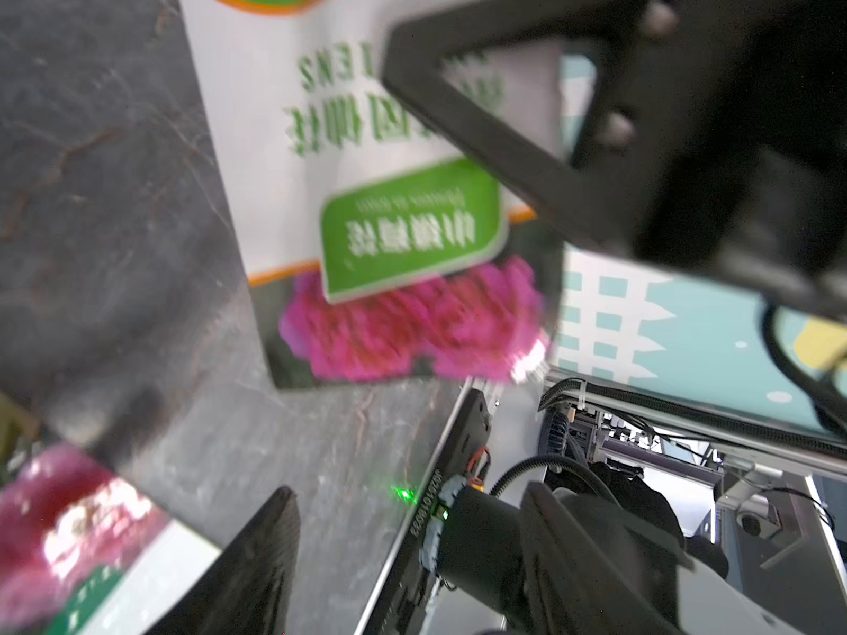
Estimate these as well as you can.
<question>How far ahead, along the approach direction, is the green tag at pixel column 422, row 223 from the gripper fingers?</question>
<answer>Roughly 4.3 centimeters</answer>
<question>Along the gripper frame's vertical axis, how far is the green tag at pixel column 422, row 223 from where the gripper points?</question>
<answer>6.2 centimeters up</answer>
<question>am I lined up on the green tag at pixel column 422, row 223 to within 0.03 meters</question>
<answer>No</answer>
